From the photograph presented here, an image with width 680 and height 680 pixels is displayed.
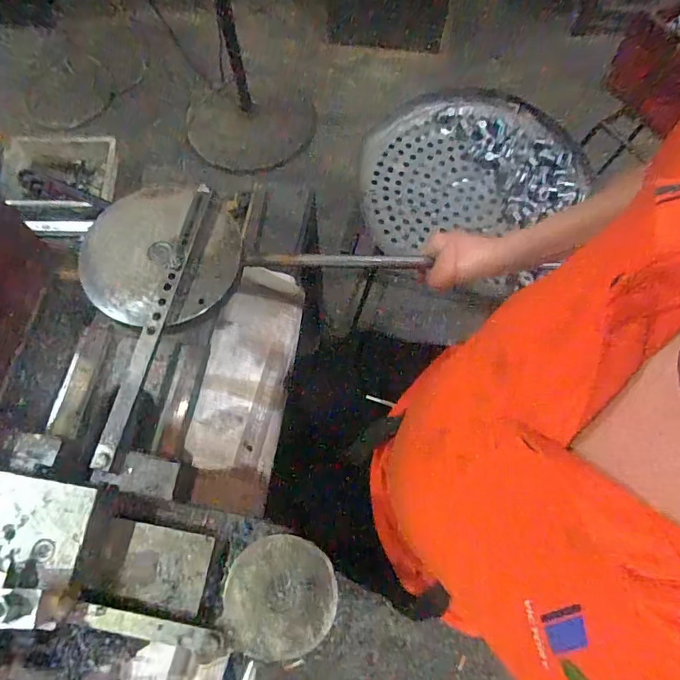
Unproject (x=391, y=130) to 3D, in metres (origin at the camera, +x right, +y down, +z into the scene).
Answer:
(0.096, -0.392, 0.882)

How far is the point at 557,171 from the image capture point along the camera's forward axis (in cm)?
82.3

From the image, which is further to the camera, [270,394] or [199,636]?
[270,394]

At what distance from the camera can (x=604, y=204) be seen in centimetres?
48.8

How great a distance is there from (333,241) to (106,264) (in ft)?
1.149

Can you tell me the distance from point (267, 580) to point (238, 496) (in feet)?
0.683

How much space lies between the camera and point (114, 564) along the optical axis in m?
0.434

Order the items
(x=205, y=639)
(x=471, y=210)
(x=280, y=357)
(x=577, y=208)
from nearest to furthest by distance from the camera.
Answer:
(x=205, y=639), (x=577, y=208), (x=280, y=357), (x=471, y=210)

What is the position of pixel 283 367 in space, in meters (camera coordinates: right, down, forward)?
(-0.083, 0.040, 0.700)

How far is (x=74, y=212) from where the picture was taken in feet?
2.458

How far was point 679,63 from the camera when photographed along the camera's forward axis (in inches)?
36.02

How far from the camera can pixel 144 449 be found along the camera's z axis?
1.640 feet

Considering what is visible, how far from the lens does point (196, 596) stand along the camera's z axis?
1.408 feet

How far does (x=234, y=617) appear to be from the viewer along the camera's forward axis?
0.414 m

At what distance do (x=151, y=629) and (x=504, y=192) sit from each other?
79.0 cm

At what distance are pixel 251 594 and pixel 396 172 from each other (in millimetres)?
678

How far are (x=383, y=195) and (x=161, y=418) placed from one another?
501 millimetres

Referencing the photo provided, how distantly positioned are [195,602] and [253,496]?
203 mm

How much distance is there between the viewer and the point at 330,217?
2.548ft

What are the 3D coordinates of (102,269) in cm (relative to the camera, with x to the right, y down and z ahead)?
(-28.6, -8.5, 56.7)

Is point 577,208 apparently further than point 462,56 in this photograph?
No

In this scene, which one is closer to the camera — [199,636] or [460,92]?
[199,636]

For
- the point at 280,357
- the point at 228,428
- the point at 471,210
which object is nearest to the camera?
the point at 228,428
